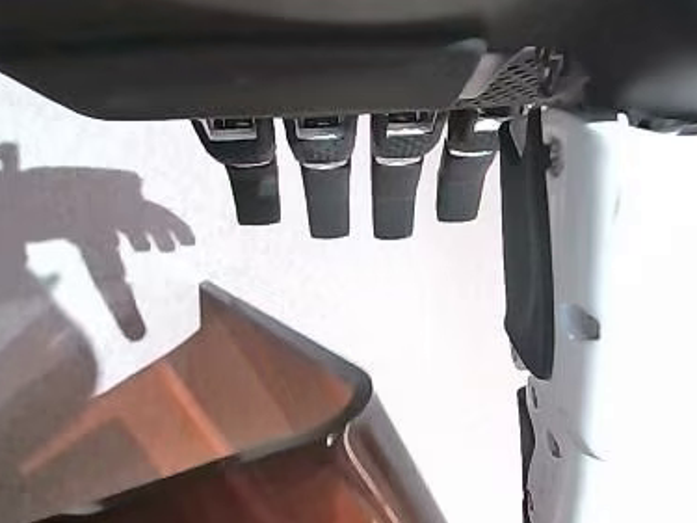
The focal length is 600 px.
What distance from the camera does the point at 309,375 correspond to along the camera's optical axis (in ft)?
1.047

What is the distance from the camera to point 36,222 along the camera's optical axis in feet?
1.637

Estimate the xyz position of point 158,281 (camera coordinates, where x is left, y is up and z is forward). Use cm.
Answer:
(17.6, -1.9, 55.6)

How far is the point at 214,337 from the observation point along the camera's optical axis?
0.588 metres

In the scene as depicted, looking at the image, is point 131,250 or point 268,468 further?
point 131,250

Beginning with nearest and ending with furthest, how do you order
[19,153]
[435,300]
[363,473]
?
[363,473], [19,153], [435,300]

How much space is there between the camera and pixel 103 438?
533 mm

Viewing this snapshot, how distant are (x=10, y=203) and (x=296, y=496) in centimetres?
36.3

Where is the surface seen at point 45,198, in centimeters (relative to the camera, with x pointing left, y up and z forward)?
(25.1, 5.2, 50.2)

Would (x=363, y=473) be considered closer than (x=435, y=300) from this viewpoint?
Yes

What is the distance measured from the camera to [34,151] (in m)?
0.497

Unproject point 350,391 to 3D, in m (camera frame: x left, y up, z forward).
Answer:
(-0.001, -0.059, 0.270)

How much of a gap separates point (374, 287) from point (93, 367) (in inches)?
11.98

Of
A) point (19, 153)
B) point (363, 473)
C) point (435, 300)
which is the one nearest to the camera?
point (363, 473)

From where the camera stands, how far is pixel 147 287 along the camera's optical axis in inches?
21.68

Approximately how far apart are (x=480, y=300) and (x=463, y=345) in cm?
6.3

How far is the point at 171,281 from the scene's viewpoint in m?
0.563

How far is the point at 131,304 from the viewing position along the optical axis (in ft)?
1.780

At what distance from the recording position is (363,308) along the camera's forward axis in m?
0.678

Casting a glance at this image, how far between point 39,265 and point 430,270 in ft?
1.374

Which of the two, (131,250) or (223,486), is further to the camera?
(131,250)

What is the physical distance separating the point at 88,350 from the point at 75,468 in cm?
10.2

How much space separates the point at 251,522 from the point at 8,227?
0.339 m
